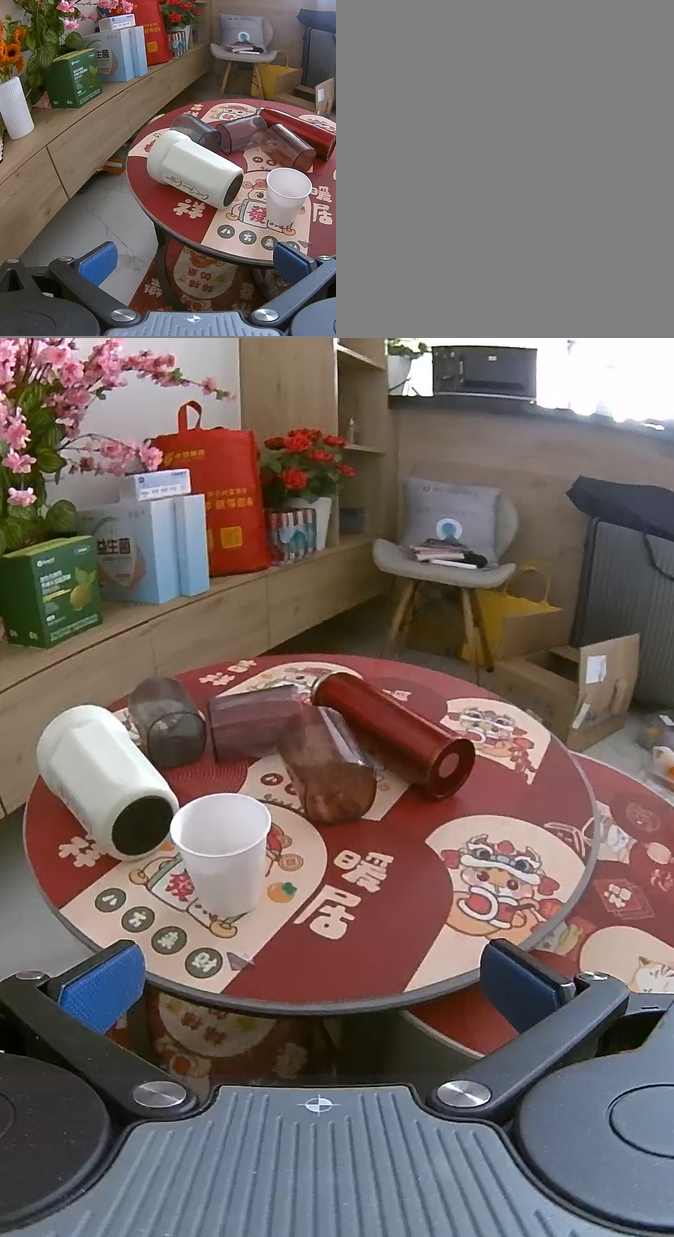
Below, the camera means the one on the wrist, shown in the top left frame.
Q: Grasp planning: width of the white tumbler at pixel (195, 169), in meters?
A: around 0.073 meters
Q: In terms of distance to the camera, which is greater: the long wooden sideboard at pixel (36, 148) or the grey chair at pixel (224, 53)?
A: the grey chair
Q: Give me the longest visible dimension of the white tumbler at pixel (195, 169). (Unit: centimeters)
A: around 14.8 centimeters
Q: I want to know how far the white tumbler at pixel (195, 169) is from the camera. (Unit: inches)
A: around 13.5 inches
